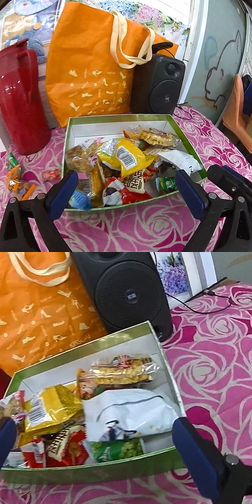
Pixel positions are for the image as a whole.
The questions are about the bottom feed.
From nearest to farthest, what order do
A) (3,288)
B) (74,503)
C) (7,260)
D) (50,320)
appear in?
1. (74,503)
2. (7,260)
3. (3,288)
4. (50,320)

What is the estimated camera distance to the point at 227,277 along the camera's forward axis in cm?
45.0

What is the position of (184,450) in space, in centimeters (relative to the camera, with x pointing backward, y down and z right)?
(-9.9, 4.0, 3.3)

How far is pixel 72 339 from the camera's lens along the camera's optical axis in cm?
39.4

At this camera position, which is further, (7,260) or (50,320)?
(50,320)

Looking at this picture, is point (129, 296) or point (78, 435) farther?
point (129, 296)

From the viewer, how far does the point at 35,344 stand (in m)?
0.360

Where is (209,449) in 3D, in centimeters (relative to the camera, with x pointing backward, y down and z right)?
(-8.2, 3.4, 4.0)

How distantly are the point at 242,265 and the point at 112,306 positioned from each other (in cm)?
47.0

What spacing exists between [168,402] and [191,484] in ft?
0.314

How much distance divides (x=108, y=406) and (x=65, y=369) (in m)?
0.194

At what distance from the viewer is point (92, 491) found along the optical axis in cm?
20.8

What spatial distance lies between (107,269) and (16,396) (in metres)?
0.237

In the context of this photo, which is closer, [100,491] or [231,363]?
[100,491]

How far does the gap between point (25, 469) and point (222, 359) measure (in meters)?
0.313

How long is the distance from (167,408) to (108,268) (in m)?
0.220

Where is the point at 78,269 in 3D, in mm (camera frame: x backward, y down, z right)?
(-263, -169, -70)

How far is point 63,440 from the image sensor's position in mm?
218

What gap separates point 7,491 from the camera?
0.226 metres

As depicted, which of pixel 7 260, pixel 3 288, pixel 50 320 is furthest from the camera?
pixel 50 320

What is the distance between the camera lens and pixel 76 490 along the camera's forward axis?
214 millimetres

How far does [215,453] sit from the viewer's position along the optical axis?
80 millimetres

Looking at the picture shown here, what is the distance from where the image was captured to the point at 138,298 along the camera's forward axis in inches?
11.70
